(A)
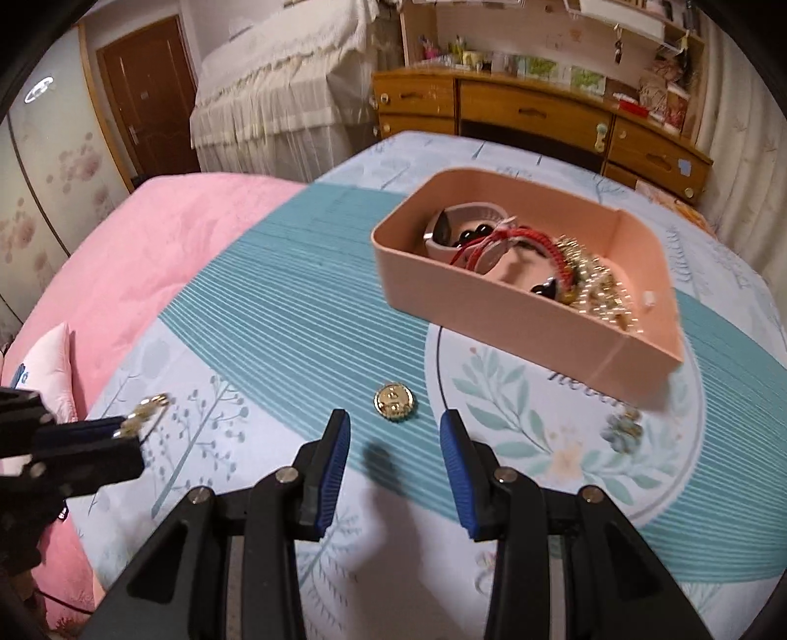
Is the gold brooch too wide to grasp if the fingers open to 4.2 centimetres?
No.
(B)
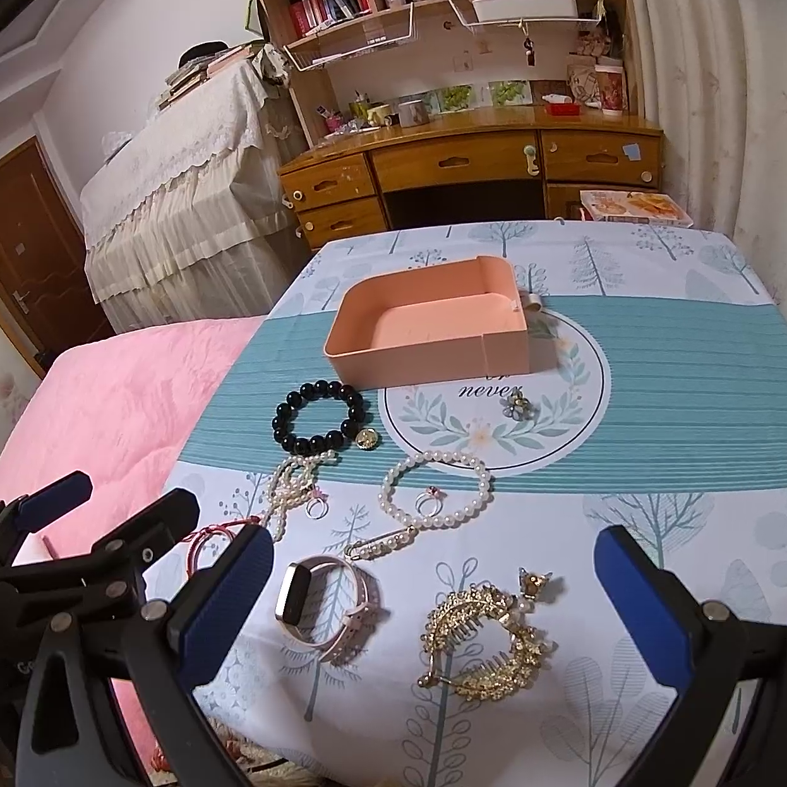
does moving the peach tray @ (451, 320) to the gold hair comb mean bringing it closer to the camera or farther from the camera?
Closer.
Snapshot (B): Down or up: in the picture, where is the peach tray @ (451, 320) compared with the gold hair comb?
Up.
